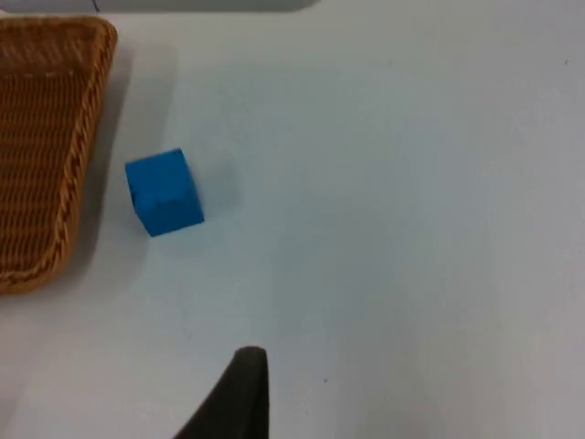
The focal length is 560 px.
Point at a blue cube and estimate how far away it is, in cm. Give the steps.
Location: (164, 192)
Opposite edges: (152, 155), (174, 230)
Span in the image = sqrt((174 - 152)^2 + (230 - 155)^2) = 78 px
Actual span ≈ 6.6 cm
Depth = focal length * actual span / span in the image = 560 * 6.6 / 78 = 47.4 cm
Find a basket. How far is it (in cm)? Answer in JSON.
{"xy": [47, 155], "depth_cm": 52.5}
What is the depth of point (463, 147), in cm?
51.6
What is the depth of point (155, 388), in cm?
42.4
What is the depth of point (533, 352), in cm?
41.9
